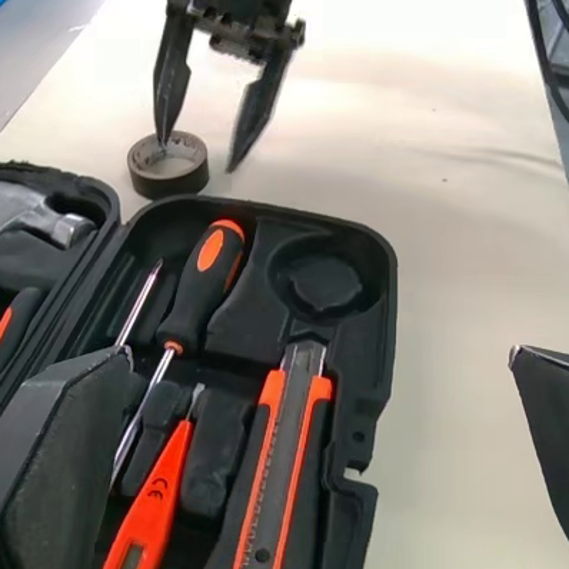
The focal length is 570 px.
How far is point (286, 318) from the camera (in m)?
0.258
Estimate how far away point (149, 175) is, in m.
0.339
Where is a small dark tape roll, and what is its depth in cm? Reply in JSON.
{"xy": [173, 170], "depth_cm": 34.6}
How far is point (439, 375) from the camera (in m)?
0.266
